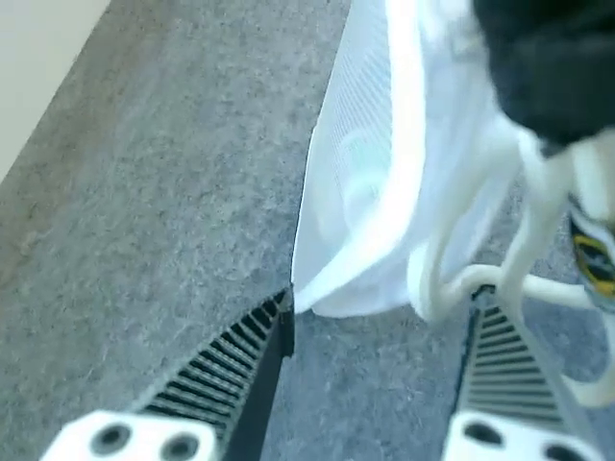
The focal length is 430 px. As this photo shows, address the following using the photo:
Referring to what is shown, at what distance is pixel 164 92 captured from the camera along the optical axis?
1.237ft

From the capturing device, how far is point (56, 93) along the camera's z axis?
44.1cm

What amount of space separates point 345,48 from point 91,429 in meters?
0.296

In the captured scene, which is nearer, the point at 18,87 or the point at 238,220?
the point at 238,220

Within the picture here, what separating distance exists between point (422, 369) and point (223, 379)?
6.30 inches

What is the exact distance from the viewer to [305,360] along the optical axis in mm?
250

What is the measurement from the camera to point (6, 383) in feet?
1.095

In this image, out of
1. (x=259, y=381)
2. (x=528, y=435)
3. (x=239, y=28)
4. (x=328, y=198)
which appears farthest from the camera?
(x=239, y=28)

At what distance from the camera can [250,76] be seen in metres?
0.344

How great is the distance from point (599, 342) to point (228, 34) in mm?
343

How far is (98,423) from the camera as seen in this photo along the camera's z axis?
0.076 meters

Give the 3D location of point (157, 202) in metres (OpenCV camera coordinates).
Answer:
(-0.116, -0.023, 0.337)

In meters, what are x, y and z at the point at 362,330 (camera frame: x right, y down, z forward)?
(0.031, 0.056, 0.243)

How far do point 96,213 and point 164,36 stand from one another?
17.6cm

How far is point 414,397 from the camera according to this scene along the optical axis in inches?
8.72

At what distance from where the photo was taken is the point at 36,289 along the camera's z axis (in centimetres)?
35.6

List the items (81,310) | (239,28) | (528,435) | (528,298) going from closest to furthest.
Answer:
(528,435)
(528,298)
(81,310)
(239,28)

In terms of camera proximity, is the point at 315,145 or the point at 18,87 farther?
the point at 18,87

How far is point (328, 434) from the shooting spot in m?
0.231

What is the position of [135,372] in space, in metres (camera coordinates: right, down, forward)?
(-0.115, 0.094, 0.292)

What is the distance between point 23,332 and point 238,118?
0.788 feet

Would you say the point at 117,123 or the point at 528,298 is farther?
the point at 117,123

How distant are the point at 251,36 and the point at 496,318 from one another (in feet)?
1.066
